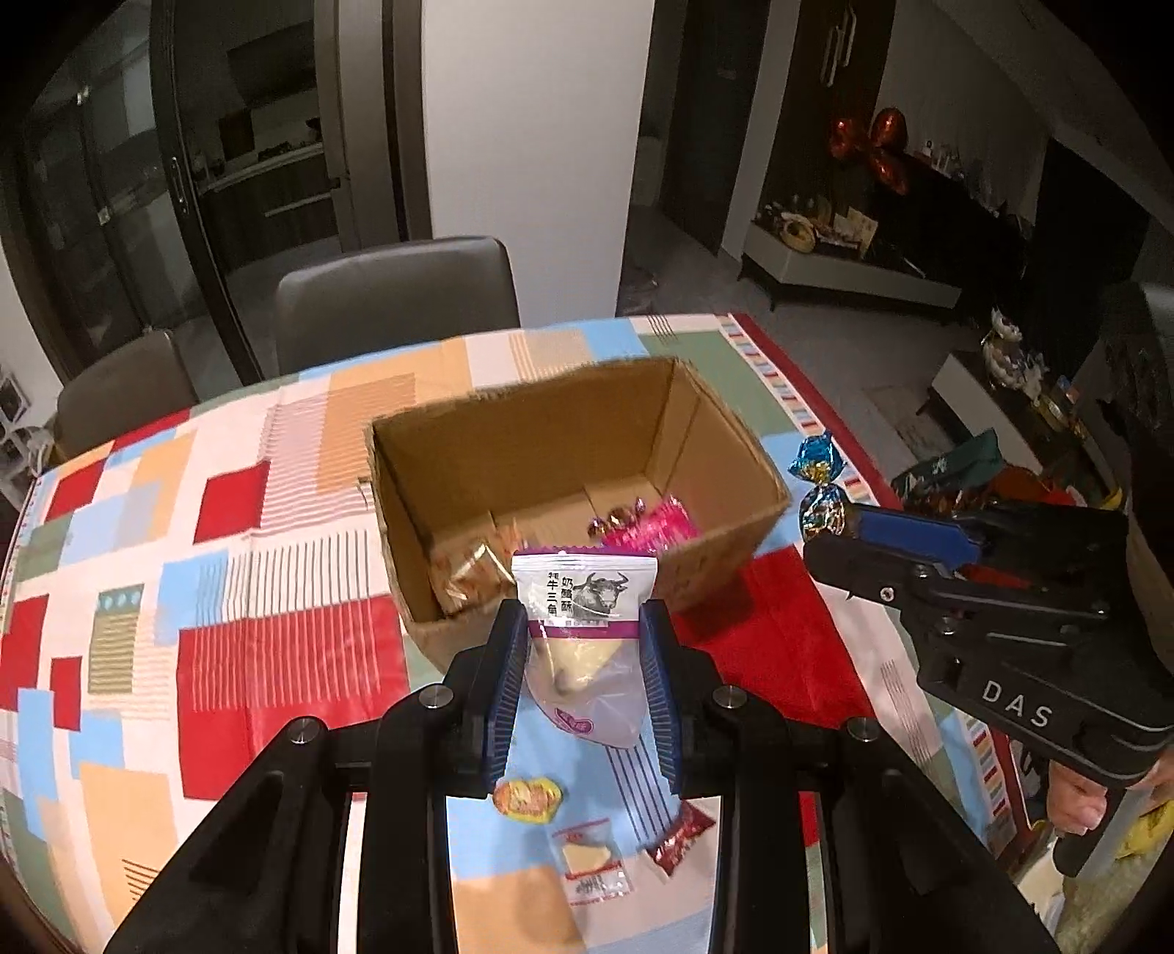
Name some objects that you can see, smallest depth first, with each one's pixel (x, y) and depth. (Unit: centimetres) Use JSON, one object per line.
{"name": "clear snack packet", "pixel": [583, 670], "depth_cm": 11.6}
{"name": "clear snack packet", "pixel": [591, 865], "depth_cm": 23.8}
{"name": "red wrapped candy", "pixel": [690, 823], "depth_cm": 25.1}
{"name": "yellow candy packet", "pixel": [538, 800], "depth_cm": 26.0}
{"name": "clear snack packet", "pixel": [478, 574], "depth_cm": 32.5}
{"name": "cardboard box", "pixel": [545, 458], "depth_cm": 36.2}
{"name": "pink candy packet", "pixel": [668, 525], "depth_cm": 37.5}
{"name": "dark gray chair", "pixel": [353, 304], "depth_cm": 55.2}

